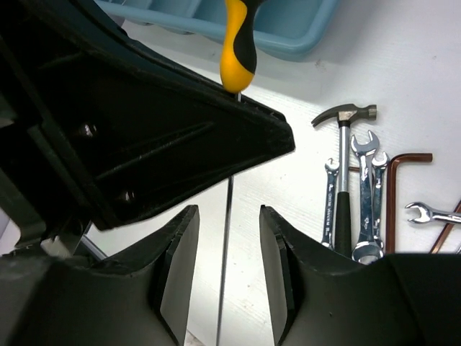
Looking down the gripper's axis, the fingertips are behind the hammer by 8.4 inches.
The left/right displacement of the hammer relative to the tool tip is 6.0 inches right.
